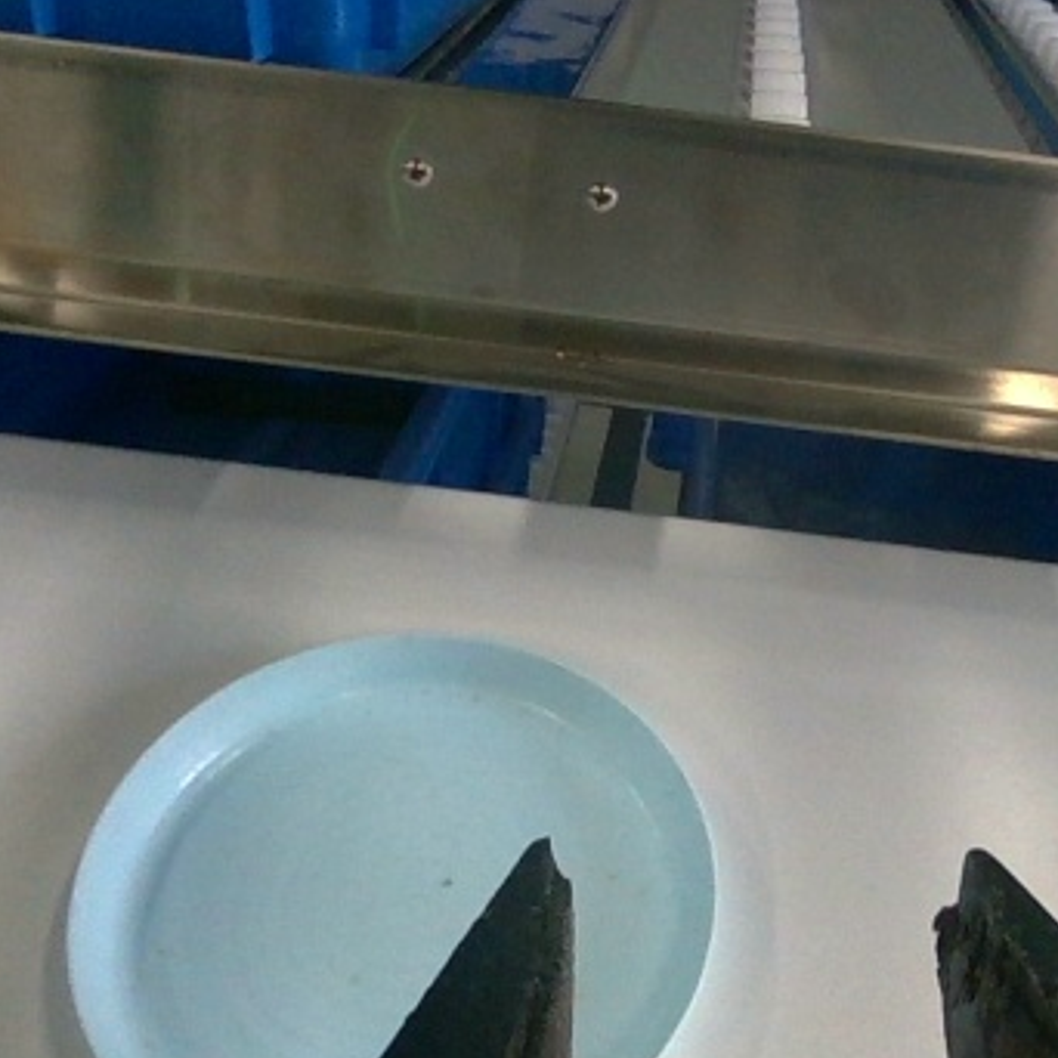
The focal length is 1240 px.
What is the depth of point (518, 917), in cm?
8.5
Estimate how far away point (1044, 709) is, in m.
0.451
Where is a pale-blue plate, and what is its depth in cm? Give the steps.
Location: (298, 855)
Edges: (72, 984), (693, 795)
Size in the image = sqrt((693 - 72)^2 + (984 - 795)^2) = 649 px
Physical size ≈ 18.3 cm
Depth = focal length * physical size / size in the image = 1240 * 18.3 / 649 = 35.0 cm
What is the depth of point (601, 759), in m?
0.408
